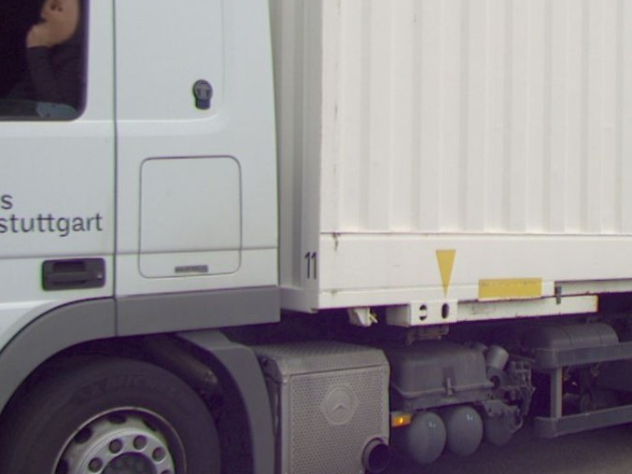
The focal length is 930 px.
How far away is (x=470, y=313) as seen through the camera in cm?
505

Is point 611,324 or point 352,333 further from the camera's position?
point 611,324

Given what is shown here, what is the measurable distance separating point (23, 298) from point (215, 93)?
1.17m

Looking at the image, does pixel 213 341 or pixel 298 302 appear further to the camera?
pixel 213 341

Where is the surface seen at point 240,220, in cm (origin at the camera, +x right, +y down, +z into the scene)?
(-34, -7, 425)

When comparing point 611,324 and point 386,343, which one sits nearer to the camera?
point 386,343

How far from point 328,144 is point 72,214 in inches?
49.2

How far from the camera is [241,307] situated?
4220mm

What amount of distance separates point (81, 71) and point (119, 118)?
237mm

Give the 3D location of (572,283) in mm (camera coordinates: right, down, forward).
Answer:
(1567, 274, 5539)

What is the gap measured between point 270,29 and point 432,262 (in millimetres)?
1430

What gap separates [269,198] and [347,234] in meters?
0.63

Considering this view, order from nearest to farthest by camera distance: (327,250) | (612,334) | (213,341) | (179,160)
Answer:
1. (179,160)
2. (327,250)
3. (213,341)
4. (612,334)

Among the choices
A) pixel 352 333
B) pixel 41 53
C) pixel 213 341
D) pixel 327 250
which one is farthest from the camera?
pixel 352 333

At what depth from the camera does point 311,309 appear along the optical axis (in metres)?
4.58

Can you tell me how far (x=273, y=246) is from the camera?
437cm

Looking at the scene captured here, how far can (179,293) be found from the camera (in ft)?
13.3

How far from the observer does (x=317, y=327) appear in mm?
5417

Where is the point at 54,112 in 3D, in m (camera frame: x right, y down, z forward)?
(-1.06, -0.49, 3.91)

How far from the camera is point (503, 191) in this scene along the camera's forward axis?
514 cm

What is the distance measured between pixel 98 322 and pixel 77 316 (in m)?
0.09

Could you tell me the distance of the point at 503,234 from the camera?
5106 millimetres

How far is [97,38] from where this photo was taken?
391cm
